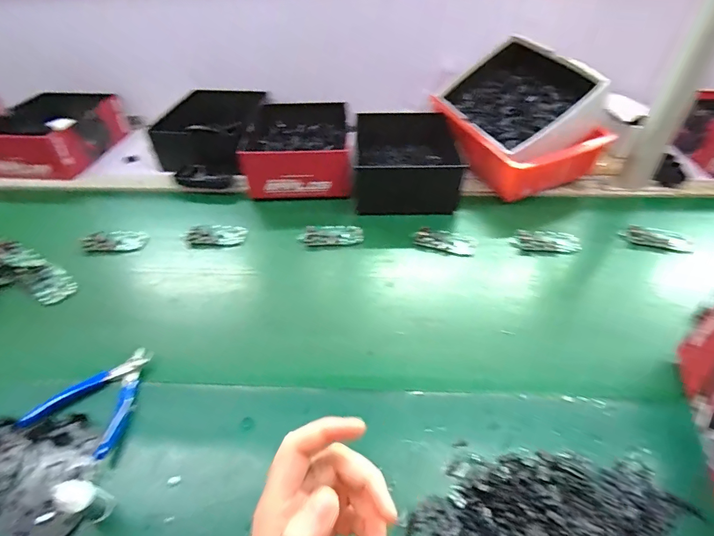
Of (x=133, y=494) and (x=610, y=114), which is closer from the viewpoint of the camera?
(x=133, y=494)

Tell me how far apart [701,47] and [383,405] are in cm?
66.7

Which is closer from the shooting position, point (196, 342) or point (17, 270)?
point (196, 342)

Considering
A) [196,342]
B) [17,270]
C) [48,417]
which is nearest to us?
[48,417]

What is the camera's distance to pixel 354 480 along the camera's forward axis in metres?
0.231

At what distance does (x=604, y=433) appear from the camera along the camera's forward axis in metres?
0.394

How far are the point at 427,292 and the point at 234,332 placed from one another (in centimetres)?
28.0

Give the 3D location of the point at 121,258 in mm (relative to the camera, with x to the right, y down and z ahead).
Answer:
(-369, -16, 609)

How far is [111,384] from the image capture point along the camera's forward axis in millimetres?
447

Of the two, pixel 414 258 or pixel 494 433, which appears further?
pixel 414 258

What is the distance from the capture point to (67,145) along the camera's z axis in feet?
2.558

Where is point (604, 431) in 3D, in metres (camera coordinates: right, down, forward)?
(0.251, 0.165, 0.395)

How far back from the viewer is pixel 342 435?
0.229 m

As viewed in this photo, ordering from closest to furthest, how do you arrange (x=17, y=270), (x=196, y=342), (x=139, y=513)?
1. (x=139, y=513)
2. (x=196, y=342)
3. (x=17, y=270)

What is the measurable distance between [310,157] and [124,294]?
1.179 ft

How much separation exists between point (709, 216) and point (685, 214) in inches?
1.32

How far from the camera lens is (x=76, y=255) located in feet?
2.018

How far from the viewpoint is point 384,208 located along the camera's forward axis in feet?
2.328

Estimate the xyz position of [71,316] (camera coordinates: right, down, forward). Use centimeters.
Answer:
(-39.1, 6.7, 53.4)

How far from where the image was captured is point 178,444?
0.405 meters

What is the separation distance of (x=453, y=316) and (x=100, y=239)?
573mm

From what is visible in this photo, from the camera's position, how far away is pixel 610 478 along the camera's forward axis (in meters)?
0.367

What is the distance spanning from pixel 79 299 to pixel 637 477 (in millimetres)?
705
